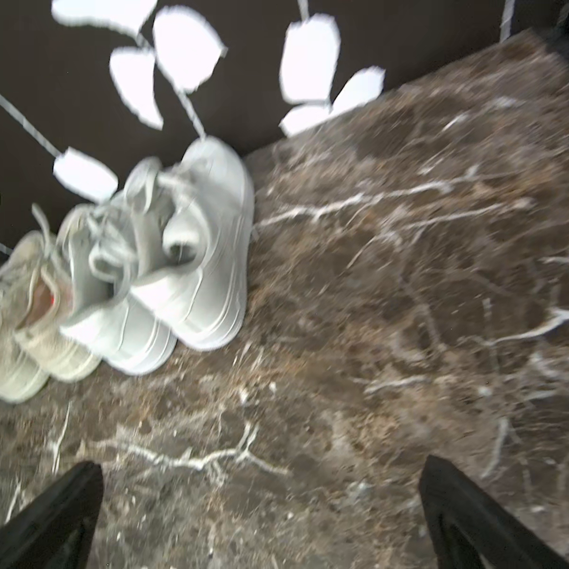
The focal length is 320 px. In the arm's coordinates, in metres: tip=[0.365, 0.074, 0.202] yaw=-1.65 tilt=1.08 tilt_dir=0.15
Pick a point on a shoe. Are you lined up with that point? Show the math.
Shoe: pixel (105, 243)
Where the gripper would land if lowered straight down: (353, 498)
Error right in the picture ≈ -0.203 m
Error up in the picture ≈ 0.208 m
Picture right, in the arm's axes = (cos(yaw), sin(yaw)) = (cos(-1.65), sin(-1.65)) = (-0.079, -0.997)
Picture up, in the arm's axes = (-sin(yaw), cos(yaw)) = (0.997, -0.079)
Move = error right × picture right + error up × picture up = -0.203 × (-0.079, -0.997) + 0.208 × (0.997, -0.079) = (0.223, 0.186) m
New position = tip + move = (0.365, 0.074) + (0.223, 0.186) = (0.588, 0.260) m
Length of the move = √(0.223² + 0.186²) = 0.290 m
Lined up (within 0.02 m)? 0.290 ≥ 0.02, so no
